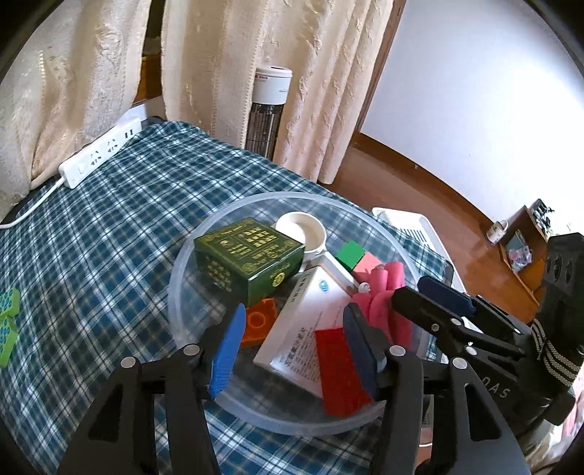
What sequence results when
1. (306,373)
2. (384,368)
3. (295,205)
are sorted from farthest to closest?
1. (295,205)
2. (306,373)
3. (384,368)

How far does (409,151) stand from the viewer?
6.677 feet

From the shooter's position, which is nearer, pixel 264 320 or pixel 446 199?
pixel 264 320

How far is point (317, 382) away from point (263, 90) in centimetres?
57.3

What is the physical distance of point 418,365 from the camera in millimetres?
63

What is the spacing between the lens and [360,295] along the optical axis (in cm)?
16.7

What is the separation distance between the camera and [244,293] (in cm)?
14.8

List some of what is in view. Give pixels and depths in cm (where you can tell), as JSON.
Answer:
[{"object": "orange brick", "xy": [260, 322], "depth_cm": 16.0}, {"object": "green-and-pink block", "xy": [356, 256], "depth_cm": 20.1}, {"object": "plaid tablecloth", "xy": [91, 238]}, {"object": "red flat block", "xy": [339, 369], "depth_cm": 12.5}, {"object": "clear plastic basin", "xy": [183, 256]}, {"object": "white medicine carton", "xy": [307, 318], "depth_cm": 14.5}]

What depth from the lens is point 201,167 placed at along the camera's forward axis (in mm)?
289

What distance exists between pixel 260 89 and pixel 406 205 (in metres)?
1.68

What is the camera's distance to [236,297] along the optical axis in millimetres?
156

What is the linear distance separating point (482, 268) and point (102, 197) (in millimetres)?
2401

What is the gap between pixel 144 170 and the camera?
26.7 cm

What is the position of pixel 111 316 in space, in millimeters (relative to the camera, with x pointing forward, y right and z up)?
(145, -160, -60)

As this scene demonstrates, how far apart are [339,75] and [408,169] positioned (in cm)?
170.2

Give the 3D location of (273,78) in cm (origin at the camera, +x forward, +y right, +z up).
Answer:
(42.8, -4.7, 40.8)

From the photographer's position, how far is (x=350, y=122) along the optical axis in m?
1.15

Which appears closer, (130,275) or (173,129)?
(130,275)
